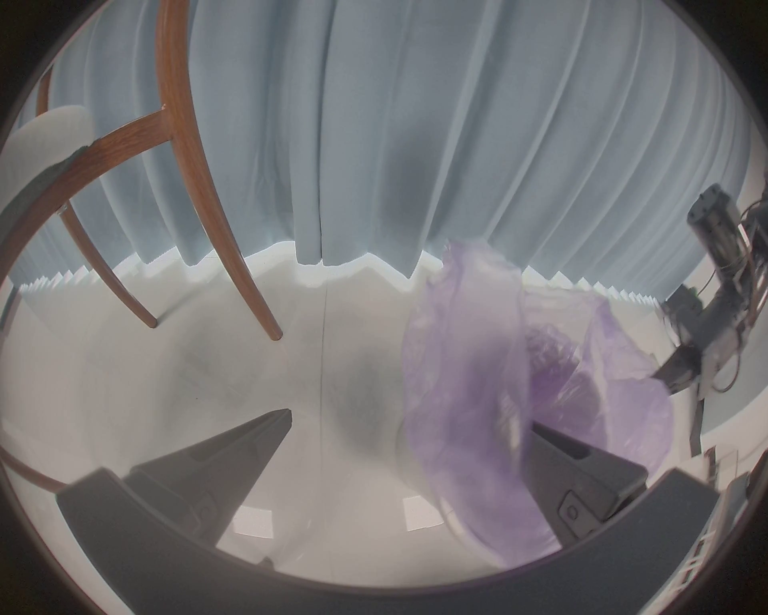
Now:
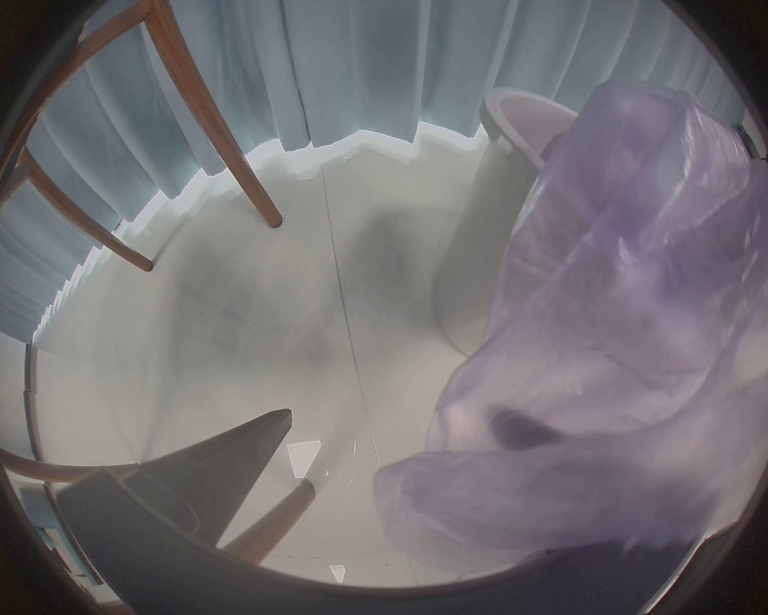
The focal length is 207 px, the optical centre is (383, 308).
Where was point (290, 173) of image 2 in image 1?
[298, 282]
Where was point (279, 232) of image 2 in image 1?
[277, 346]
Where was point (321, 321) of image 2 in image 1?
[299, 441]
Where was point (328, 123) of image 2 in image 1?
[340, 248]
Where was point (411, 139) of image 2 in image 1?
[409, 274]
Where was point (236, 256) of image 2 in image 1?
[236, 356]
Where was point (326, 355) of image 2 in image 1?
[299, 470]
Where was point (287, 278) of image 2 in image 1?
[277, 395]
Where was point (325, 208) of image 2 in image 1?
[320, 333]
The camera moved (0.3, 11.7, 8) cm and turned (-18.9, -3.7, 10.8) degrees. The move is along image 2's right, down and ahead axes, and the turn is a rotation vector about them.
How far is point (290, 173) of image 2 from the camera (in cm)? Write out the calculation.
Same point in image 1: (298, 282)
Lens distortion: too large to triangulate
Depth ≈ 39.0 cm
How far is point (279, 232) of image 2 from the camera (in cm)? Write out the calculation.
Same point in image 1: (277, 346)
Lens distortion: too large to triangulate
Depth ≈ 33.4 cm
